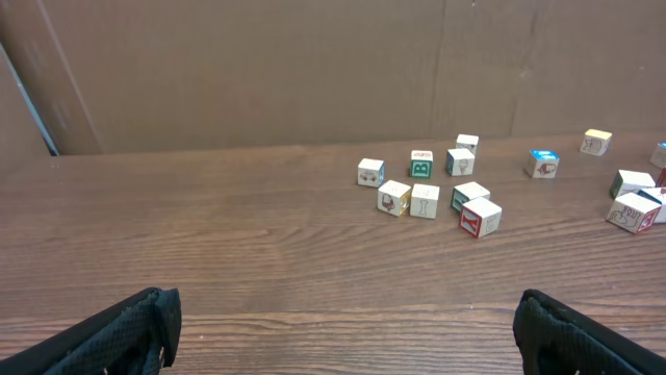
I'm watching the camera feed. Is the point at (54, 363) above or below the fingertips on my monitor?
The point at (54, 363) appears below the fingertips in the photo.
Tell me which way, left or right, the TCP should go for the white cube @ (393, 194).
Right, I think.
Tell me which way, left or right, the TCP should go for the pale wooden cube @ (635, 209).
Right, I think.
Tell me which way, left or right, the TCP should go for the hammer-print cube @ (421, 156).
Right, I think.
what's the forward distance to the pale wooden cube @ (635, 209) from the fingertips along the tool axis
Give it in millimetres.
It's 238 mm.
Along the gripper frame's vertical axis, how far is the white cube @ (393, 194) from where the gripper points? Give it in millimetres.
The gripper's vertical error to the white cube @ (393, 194), expressed in its own frame, is 111 mm down.
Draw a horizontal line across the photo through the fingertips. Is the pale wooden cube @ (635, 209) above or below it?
The pale wooden cube @ (635, 209) appears above the fingertips in the photo.
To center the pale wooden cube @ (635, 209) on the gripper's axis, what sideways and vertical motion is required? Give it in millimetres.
To line the gripper up with the pale wooden cube @ (635, 209) in its own frame, it should move 319 mm to the right and 104 mm down.
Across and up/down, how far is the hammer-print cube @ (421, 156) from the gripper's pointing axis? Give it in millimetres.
Shift 125 mm to the right and 99 mm down.
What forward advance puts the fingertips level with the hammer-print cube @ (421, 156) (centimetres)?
Estimated 38.0 cm.
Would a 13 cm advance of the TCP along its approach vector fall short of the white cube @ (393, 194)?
Yes.
